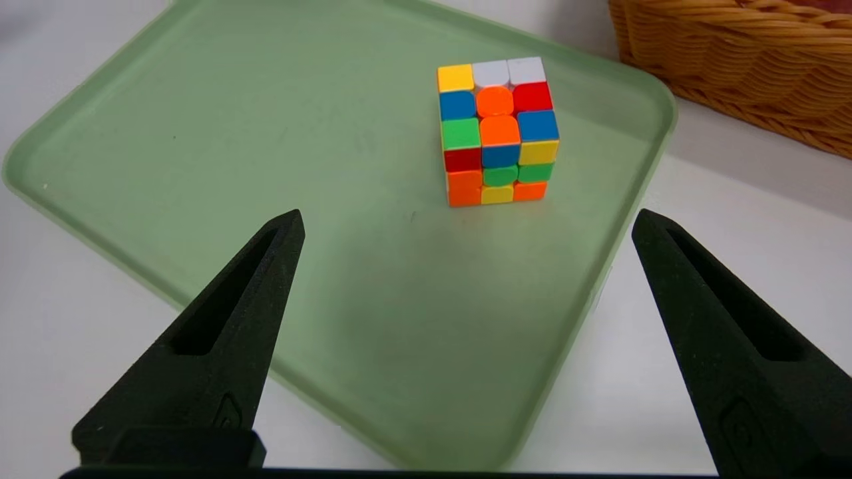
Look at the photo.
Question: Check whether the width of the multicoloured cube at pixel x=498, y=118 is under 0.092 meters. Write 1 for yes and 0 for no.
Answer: 1

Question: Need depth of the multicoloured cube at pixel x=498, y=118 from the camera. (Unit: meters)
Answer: 0.210 meters

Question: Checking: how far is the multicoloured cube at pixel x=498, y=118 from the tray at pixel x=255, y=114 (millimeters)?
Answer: 183 millimeters

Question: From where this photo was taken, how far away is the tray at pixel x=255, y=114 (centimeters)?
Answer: 30.2 centimeters

